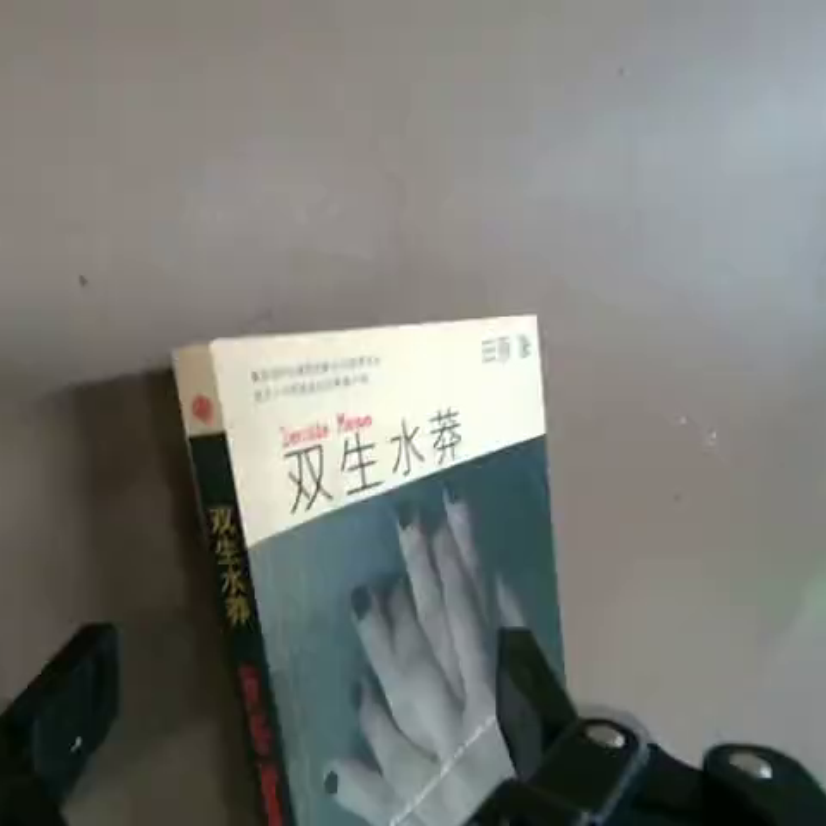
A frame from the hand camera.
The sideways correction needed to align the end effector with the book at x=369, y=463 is fourteen millimetres right.
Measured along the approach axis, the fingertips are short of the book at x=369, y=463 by forty-seven millimetres.
